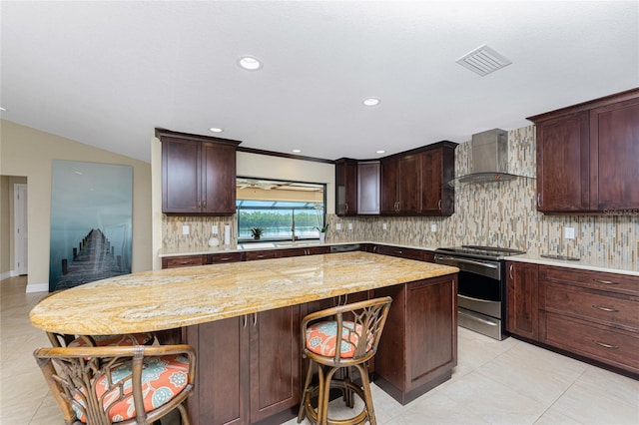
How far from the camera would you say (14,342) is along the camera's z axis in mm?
2934

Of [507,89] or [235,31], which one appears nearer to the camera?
[235,31]

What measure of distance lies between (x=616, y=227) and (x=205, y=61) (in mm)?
4002

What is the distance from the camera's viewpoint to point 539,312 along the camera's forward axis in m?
2.76

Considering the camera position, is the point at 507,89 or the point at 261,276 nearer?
the point at 261,276

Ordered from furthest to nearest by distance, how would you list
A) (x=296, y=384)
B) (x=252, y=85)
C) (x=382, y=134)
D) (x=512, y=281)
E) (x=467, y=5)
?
1. (x=382, y=134)
2. (x=512, y=281)
3. (x=252, y=85)
4. (x=296, y=384)
5. (x=467, y=5)

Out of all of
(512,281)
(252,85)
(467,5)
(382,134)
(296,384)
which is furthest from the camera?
(382,134)

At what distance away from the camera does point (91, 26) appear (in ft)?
5.19

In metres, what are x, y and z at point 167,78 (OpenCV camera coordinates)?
(-1.18, -1.04, 2.14)

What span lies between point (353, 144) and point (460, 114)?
156 centimetres

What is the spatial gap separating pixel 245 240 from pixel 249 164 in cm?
126

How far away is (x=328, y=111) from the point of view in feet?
9.24

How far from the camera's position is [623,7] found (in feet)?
4.62

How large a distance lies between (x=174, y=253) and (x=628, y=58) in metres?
4.37

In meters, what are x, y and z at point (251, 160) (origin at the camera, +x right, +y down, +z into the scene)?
(-1.09, -0.84, 4.39)

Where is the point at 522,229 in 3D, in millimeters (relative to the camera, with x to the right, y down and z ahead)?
(2488, 214, 3369)

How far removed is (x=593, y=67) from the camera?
77.7 inches

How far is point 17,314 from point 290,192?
13.7 feet

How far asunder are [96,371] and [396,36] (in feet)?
6.96

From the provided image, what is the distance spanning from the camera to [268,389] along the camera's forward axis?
5.45ft

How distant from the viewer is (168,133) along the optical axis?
342 cm

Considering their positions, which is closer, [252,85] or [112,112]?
[252,85]

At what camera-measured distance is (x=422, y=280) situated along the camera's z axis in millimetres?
2014
